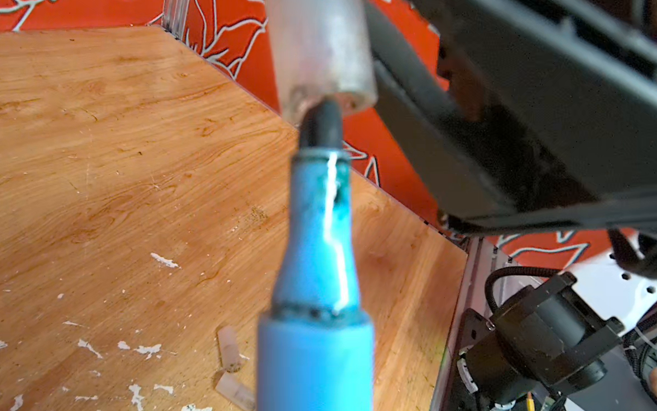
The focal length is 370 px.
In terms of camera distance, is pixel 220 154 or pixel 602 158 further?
pixel 220 154

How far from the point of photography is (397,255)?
1.749ft

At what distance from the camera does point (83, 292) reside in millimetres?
294

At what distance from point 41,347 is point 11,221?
12.5 cm

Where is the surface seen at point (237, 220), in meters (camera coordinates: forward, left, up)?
(0.439, 0.112, -0.017)

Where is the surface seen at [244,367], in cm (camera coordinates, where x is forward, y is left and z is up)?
(31.2, 7.5, -13.3)

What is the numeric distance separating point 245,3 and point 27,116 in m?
0.454

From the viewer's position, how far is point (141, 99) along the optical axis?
0.526 m

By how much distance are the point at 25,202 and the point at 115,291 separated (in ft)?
0.412

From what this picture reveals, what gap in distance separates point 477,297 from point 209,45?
68.7 centimetres

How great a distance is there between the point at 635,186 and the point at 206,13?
0.841 meters

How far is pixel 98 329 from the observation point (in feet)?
0.916

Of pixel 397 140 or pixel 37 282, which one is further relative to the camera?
pixel 37 282

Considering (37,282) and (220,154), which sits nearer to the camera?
(37,282)

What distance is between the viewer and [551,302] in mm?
335

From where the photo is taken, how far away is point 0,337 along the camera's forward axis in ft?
0.800

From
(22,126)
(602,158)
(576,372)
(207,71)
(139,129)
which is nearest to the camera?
(602,158)

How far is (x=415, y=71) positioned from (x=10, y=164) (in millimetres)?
435

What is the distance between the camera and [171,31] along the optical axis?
78.4cm

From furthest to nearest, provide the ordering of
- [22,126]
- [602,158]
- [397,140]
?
[22,126], [397,140], [602,158]

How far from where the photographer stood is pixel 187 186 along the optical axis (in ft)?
1.447

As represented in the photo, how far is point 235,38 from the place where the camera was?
0.754 meters

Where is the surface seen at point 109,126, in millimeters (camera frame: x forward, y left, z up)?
(454, 281, 94)
